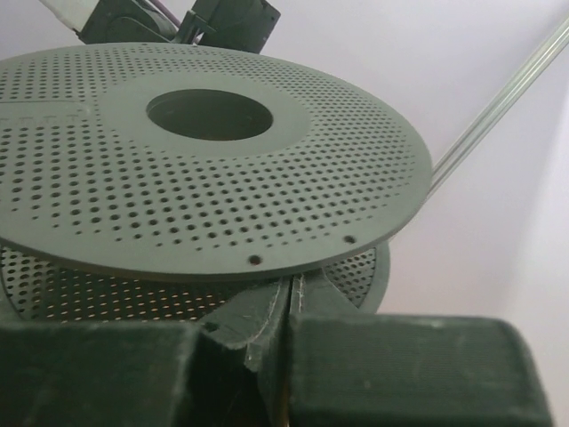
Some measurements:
the grey spool at pixel [125, 199] camera depth:
110mm.
the grey spool at pixel [125, 199] side relative to gripper (left/right):
Left.
